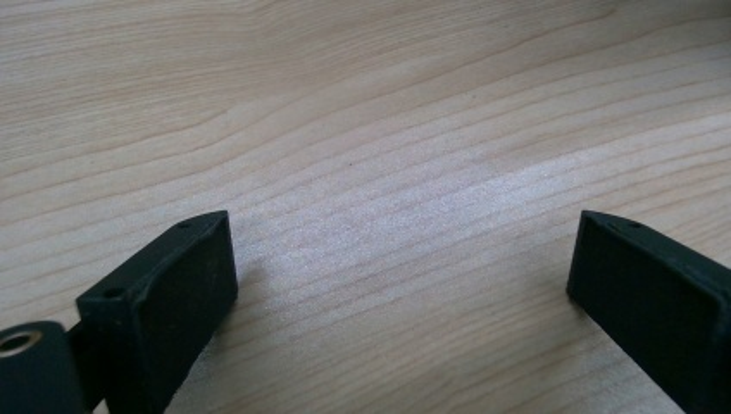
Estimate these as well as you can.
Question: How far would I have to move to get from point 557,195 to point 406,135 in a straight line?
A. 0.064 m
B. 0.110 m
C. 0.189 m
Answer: A.

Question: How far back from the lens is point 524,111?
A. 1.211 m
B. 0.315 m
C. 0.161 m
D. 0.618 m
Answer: C.

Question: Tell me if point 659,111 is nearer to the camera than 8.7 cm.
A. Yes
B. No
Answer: B.

